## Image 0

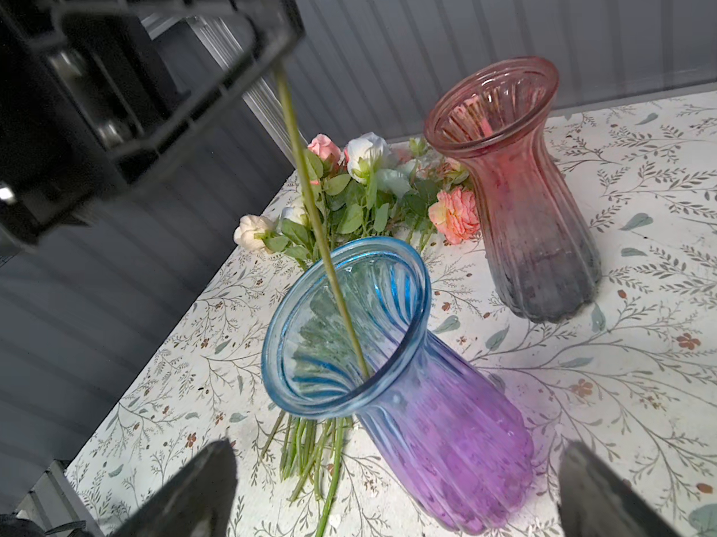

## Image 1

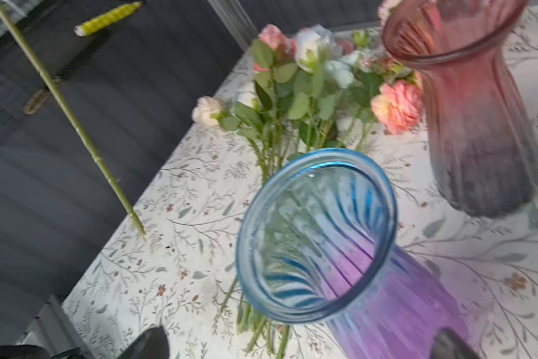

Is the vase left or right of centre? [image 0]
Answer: right
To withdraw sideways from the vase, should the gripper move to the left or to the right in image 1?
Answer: left
